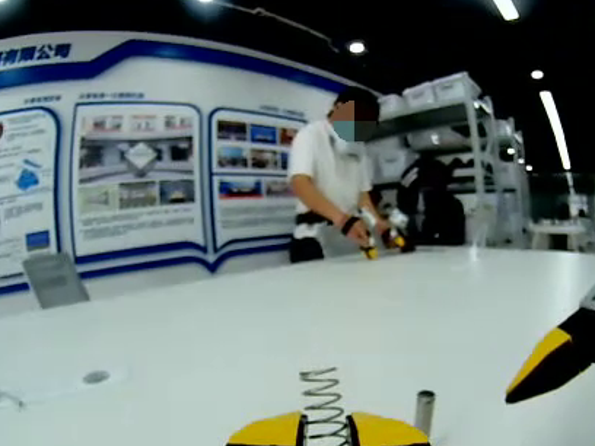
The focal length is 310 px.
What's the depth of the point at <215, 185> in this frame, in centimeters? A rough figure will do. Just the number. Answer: 226
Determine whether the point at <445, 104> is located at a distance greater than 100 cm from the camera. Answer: Yes.
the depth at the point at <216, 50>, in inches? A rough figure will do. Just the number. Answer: 89
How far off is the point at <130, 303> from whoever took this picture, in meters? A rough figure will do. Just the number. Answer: 0.71
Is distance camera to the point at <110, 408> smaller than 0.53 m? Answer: Yes.
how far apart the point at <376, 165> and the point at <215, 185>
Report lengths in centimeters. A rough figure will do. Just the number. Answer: 145
